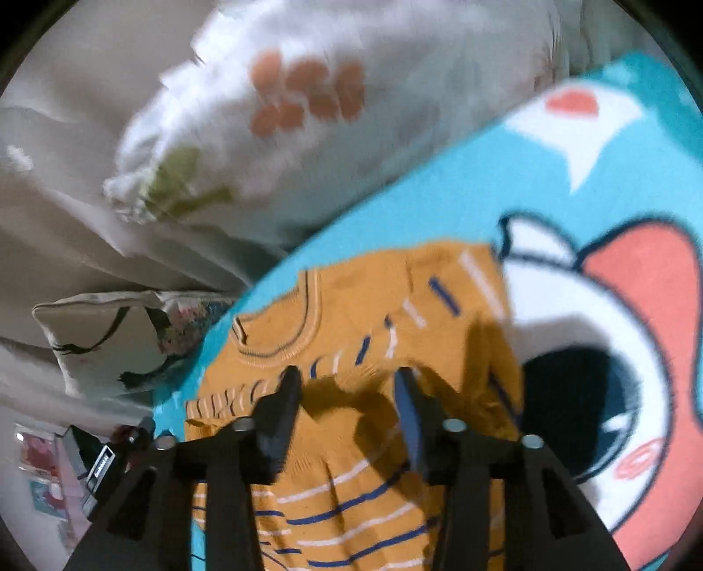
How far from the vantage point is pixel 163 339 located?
12.97 inches

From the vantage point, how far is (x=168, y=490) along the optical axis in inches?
1.86

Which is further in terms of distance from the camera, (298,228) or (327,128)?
(298,228)

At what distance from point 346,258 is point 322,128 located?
0.116 m

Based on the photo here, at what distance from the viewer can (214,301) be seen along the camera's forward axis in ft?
1.244

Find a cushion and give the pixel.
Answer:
[110, 343]

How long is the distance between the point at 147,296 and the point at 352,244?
28.7 centimetres

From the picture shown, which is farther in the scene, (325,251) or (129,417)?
(129,417)

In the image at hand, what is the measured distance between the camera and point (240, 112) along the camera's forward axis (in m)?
0.140

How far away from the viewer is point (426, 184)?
21.0 centimetres

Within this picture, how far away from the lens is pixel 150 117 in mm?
134

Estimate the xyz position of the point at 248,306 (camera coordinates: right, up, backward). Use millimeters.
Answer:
(-122, -5, -319)

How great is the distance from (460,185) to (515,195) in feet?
0.156

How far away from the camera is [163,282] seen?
12.90 inches

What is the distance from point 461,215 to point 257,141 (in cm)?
16.1

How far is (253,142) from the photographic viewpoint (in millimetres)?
164

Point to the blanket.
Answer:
(418,207)

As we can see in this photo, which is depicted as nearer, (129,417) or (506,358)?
(506,358)

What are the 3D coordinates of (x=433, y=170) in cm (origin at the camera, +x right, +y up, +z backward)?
(7.6, 11.6, -20.9)
